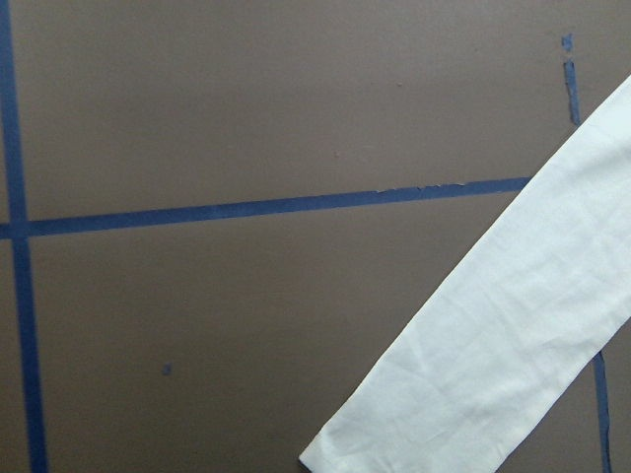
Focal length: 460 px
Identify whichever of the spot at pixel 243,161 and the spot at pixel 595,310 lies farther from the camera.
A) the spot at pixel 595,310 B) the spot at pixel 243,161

A

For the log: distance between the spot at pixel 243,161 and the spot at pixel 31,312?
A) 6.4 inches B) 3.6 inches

A

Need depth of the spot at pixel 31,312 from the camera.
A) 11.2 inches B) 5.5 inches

A

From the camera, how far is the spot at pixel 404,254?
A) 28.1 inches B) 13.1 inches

B

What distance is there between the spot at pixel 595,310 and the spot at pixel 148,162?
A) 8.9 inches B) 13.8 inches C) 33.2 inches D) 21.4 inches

B

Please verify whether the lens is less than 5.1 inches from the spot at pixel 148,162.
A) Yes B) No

B

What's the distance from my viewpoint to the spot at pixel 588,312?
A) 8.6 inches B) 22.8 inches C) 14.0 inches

C

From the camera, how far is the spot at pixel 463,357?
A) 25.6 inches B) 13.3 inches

B

